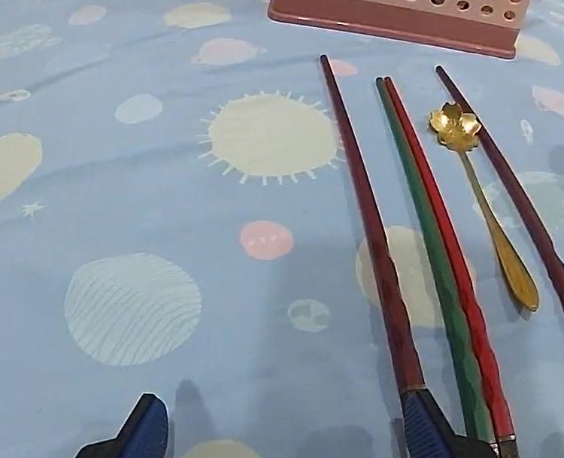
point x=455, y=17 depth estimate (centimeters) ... 28.2
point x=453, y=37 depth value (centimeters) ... 29.3
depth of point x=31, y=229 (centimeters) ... 17.3
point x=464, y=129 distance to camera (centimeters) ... 21.5
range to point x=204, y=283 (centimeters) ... 16.1
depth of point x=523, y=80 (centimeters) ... 27.7
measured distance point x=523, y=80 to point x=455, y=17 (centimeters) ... 6.3
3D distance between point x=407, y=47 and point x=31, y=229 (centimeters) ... 25.0
